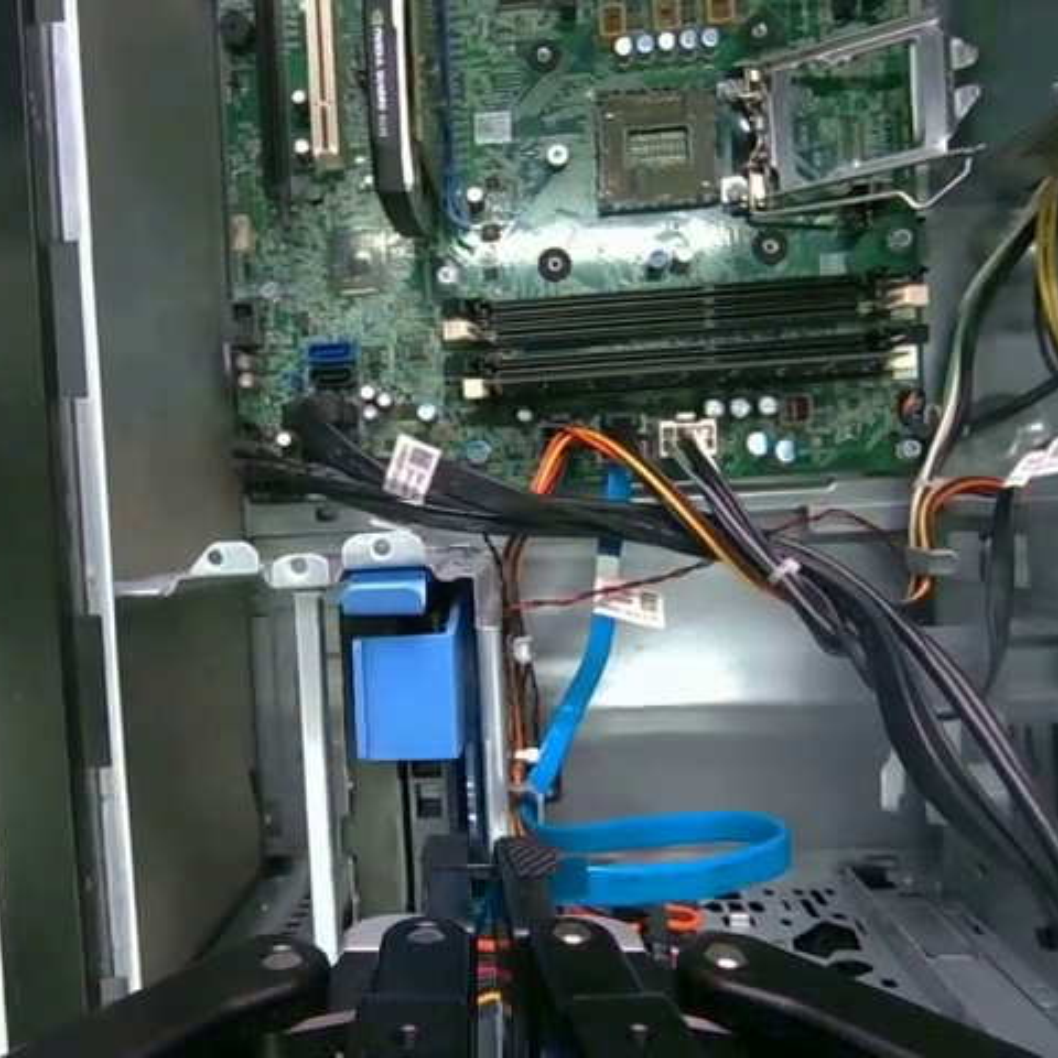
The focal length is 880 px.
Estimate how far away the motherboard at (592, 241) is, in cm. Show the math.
True span ~ 24.6 cm
Endpoints: (230, 241), (922, 241)
Span in the image = 922 - 230 = 692 px
Depth = focal length * true span / span in the image = 880 * 24.6 / 692 = 31.3 cm
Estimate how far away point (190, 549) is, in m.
0.27
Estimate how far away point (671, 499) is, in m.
0.26
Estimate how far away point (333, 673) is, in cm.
19.3
